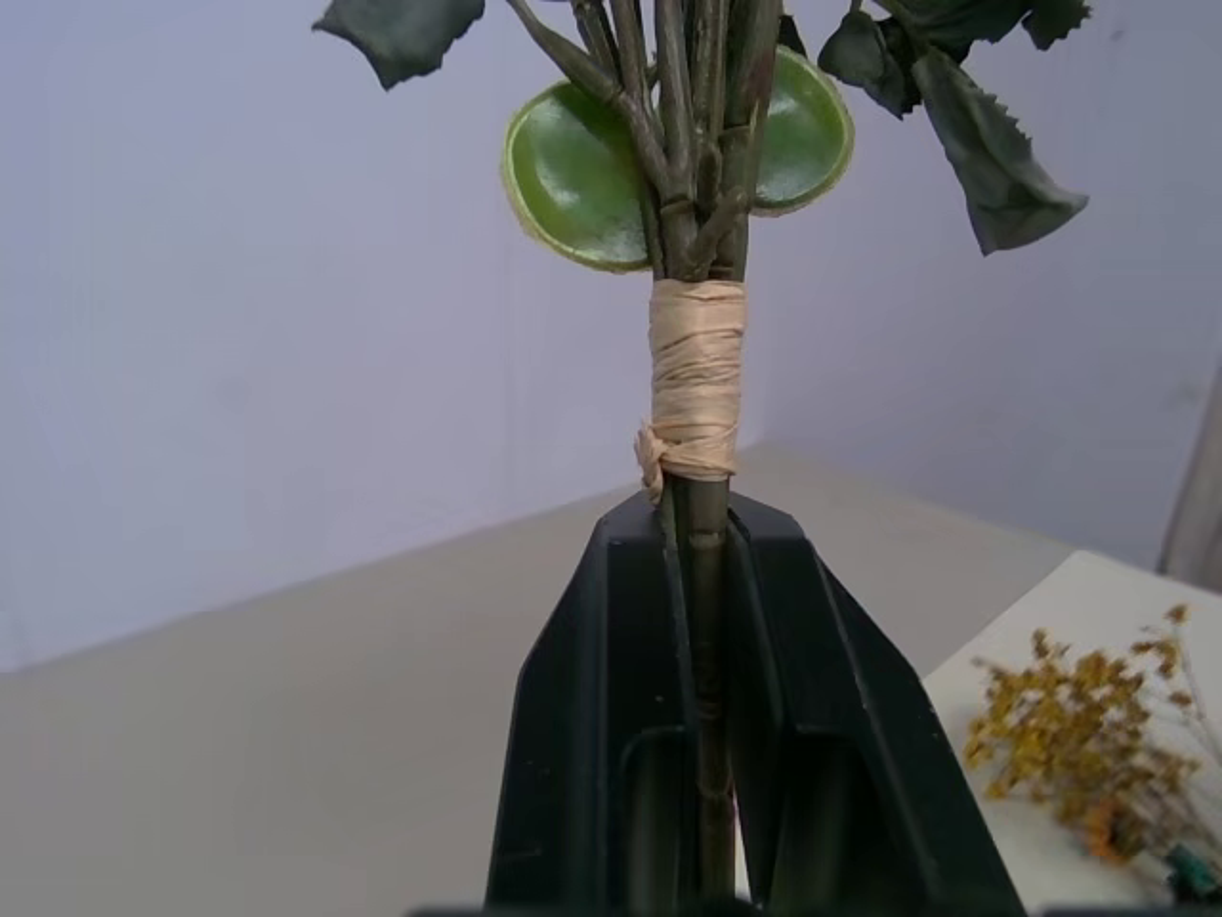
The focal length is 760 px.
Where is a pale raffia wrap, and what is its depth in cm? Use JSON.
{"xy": [695, 379], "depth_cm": 8.8}
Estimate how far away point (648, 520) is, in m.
0.085
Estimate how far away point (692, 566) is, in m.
0.086
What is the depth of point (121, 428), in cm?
46.9
